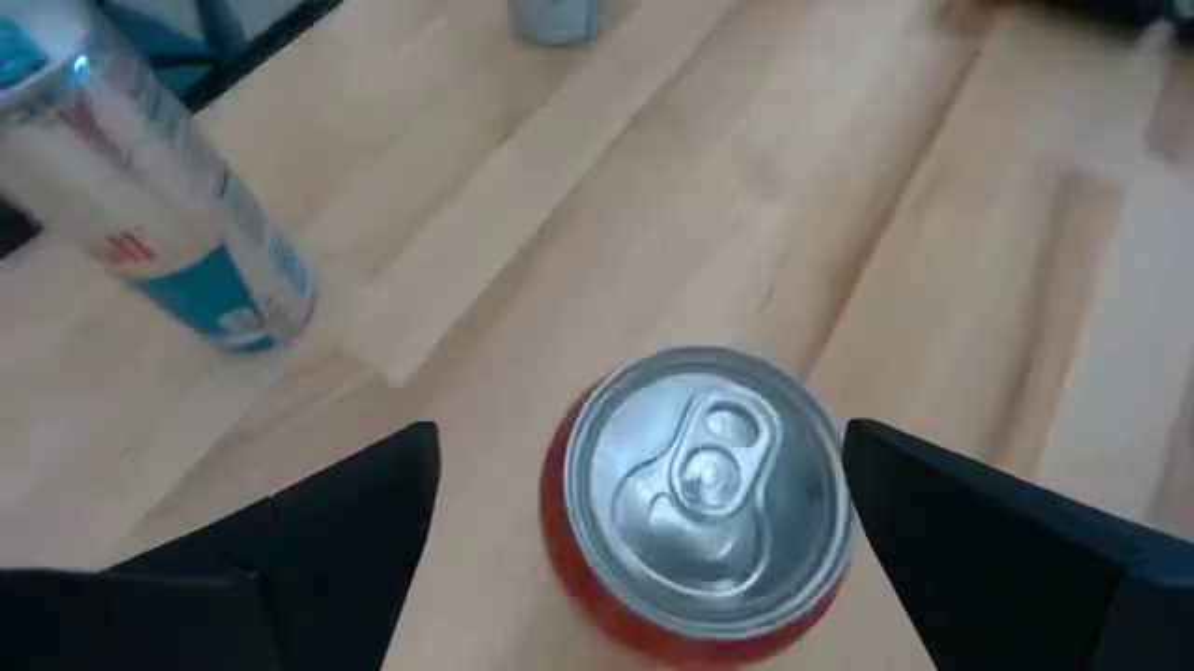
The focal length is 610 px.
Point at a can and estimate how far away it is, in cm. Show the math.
Position in the image: (114, 170)
Edges: (73, 237), (197, 129)
Apparent span = sqrt((197 - 73)^2 + (237 - 129)^2) = 164 px
True span ≈ 4.6 cm
Distance = focal length * true span / apparent span = 610 * 4.6 / 164 = 17.1 cm
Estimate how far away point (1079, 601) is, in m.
0.061
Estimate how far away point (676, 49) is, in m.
0.343
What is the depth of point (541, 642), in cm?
20.9
